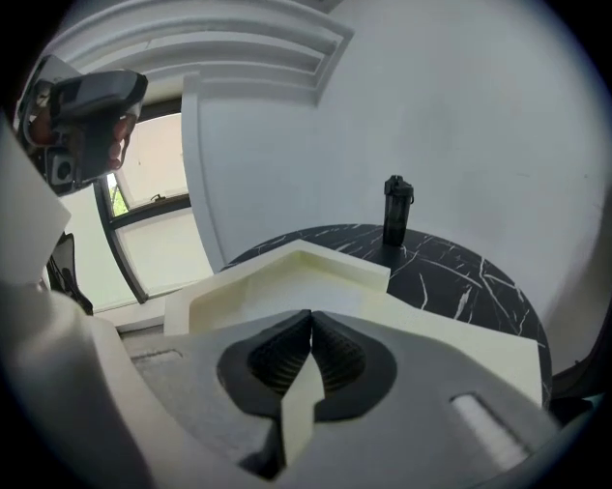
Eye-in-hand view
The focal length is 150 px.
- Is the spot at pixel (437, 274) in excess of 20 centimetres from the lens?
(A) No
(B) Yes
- B
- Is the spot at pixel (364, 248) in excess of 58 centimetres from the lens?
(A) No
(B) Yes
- A
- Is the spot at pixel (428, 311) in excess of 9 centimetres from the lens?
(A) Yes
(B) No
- A
